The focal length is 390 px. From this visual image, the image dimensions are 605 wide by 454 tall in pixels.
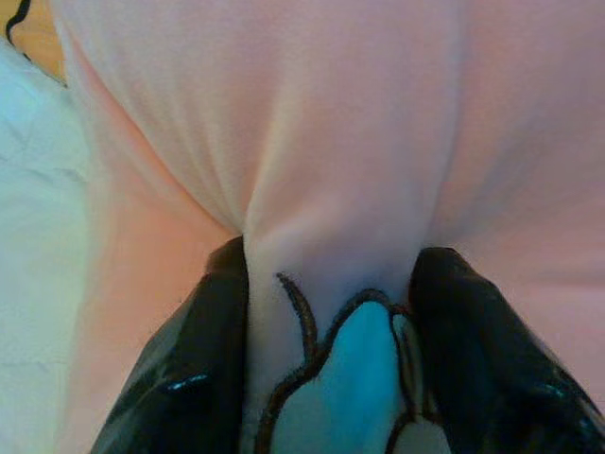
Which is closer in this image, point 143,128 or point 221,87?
point 221,87

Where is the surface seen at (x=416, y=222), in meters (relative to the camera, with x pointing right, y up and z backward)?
(0.022, 0.001, -0.077)

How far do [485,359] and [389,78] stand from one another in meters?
0.048

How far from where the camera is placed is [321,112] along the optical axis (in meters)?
0.064

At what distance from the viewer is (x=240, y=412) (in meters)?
0.065

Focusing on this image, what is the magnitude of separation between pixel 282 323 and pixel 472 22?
6.2 centimetres

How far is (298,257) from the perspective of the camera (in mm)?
69

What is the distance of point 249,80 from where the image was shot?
66 mm

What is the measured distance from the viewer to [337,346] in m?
0.067

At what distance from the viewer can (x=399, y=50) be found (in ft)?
0.207

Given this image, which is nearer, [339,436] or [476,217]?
[339,436]

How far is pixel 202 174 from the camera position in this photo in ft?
0.285

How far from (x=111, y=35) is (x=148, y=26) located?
13 millimetres

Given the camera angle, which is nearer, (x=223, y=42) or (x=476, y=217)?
(x=223, y=42)

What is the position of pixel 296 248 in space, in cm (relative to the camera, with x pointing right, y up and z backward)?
(-0.2, -0.4, -6.9)

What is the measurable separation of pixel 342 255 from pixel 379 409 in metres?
0.028

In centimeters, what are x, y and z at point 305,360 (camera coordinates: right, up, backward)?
(0.0, -2.3, -6.7)

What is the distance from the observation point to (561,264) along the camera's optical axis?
0.336 ft

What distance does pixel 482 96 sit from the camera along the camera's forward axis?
0.072 metres

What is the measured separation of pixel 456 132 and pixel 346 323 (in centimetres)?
4.2
